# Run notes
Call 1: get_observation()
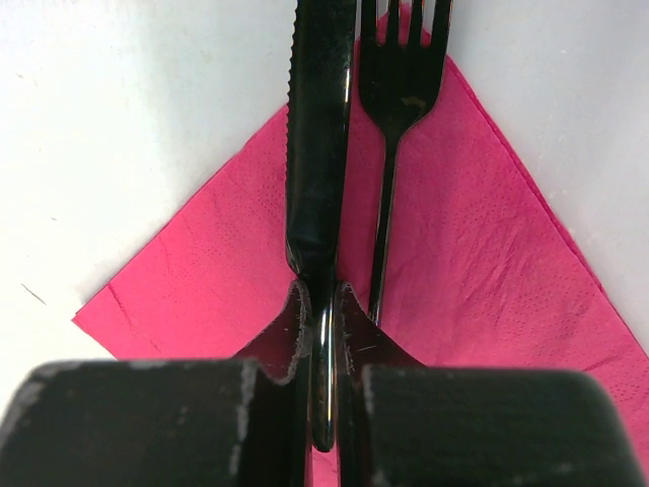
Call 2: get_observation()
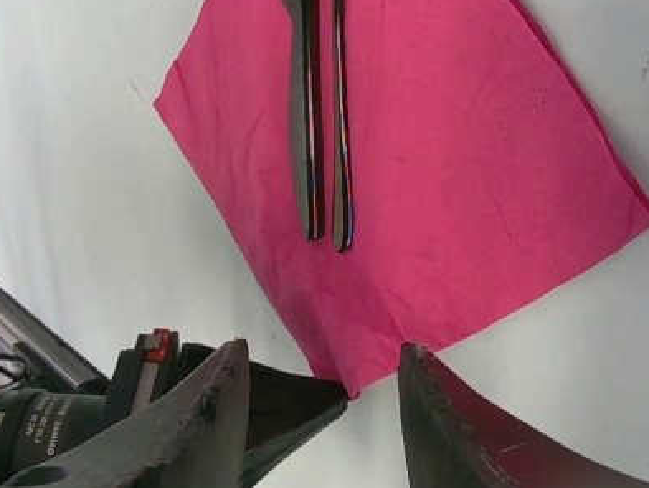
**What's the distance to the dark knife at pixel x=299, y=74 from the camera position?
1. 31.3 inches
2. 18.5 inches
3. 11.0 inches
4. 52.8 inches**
3

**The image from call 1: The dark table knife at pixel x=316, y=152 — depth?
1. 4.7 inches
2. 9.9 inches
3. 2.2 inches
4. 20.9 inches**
1

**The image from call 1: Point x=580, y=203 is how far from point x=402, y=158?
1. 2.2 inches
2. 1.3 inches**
1

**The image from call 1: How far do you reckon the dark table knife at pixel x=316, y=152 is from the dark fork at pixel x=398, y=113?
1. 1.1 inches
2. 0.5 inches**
1

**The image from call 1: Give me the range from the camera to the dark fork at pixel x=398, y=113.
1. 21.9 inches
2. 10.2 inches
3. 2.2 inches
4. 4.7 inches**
4

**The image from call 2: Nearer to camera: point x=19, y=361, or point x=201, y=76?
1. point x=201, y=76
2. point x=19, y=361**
1

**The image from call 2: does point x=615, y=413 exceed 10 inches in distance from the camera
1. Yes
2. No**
2

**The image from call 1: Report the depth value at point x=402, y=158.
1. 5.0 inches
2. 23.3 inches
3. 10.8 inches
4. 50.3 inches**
1

